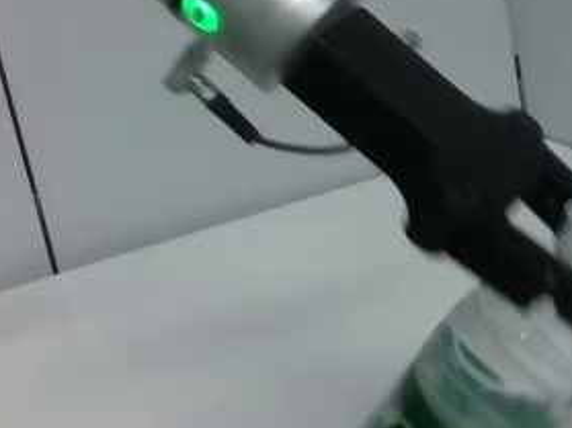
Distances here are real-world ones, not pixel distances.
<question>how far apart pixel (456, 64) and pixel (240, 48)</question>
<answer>59 cm.</answer>
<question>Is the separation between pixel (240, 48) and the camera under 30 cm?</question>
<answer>No.</answer>
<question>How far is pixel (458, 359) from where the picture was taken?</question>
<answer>46 cm.</answer>
